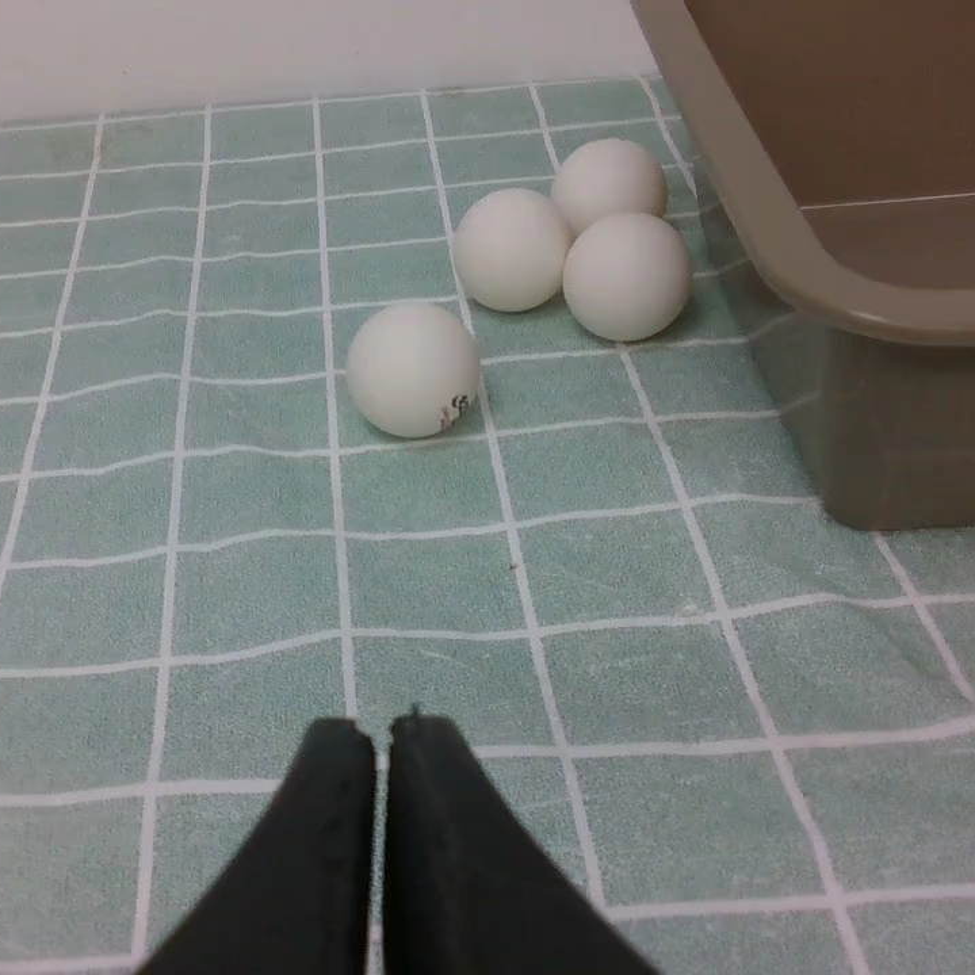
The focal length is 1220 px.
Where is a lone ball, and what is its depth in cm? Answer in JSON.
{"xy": [413, 370], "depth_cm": 35.1}
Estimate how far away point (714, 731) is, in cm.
28.1
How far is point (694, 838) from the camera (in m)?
0.26
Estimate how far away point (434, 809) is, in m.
0.10
